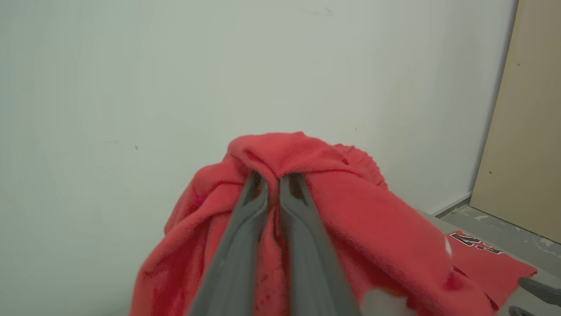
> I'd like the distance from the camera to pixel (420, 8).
about 79.5 cm
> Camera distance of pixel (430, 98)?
about 93.6 cm
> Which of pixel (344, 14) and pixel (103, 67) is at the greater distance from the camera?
pixel (344, 14)
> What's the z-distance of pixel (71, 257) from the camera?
about 44.8 cm
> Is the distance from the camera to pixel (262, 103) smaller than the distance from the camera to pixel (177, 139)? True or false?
false
